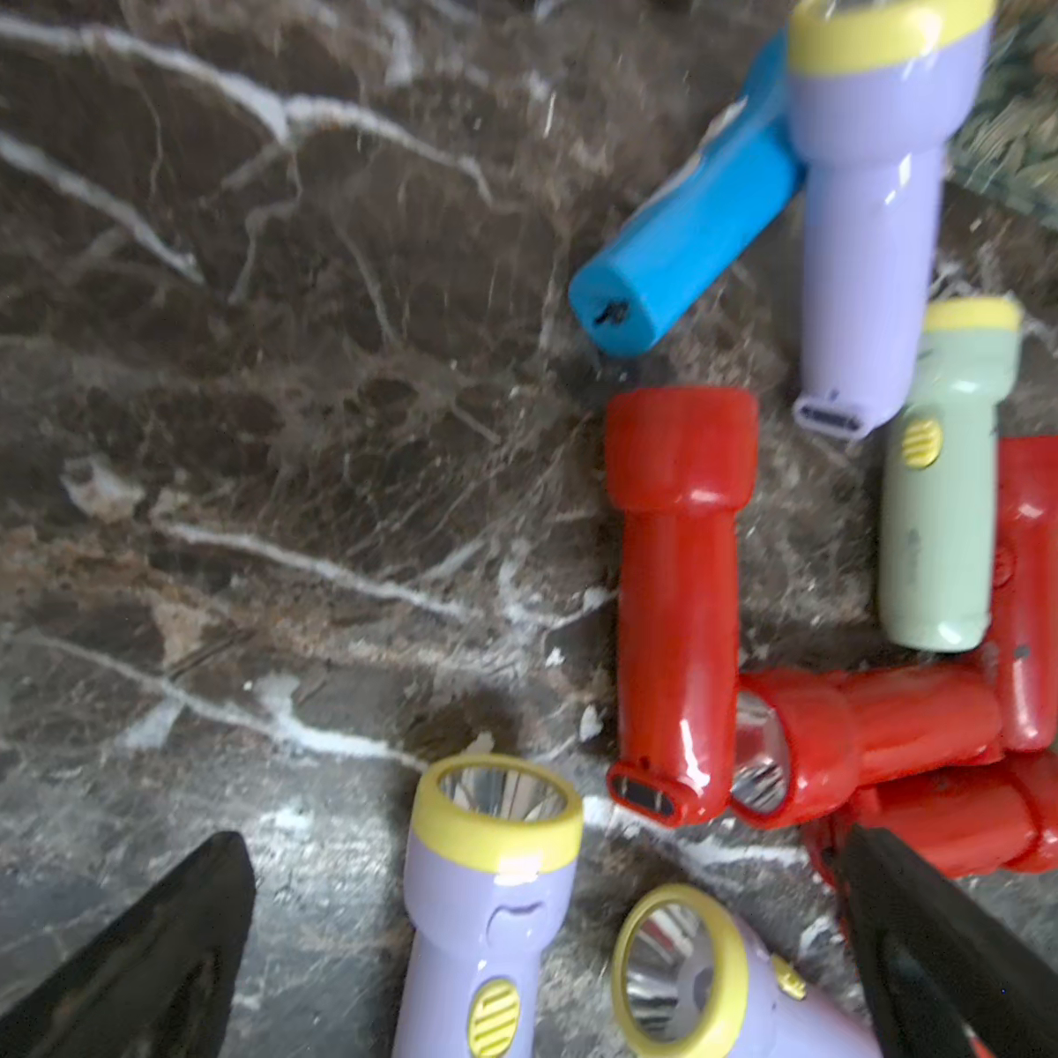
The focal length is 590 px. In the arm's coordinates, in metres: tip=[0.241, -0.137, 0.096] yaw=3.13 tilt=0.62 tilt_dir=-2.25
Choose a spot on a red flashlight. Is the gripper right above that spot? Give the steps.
Red flashlight: at (678, 435)
Going straight down, the gripper lands at: (423, 714)
Gap right in the image ≈ 0.061 m
Gap up in the image ≈ 0.076 m
Image right, in the arm's axes = (cos(yaw), sin(yaw)) = (cos(3.13), sin(3.13)) = (-1.000, 0.012)
Image up, in the arm's axes = (-sin(yaw), cos(yaw)) = (-0.012, -1.000)
Move = gap right × image right + gap up × image up = 0.061 × (-1.000, 0.012) + 0.076 × (-0.012, -1.000) = (-0.062, -0.075) m
Goal = tip + move = (0.241, -0.137) + (-0.062, -0.075) = (0.179, -0.212) m
Distance to move = √((-0.062)² + (-0.075)²) = 0.097 m
Lined up (within 0.02 m)? 0.097 ≥ 0.02, so no
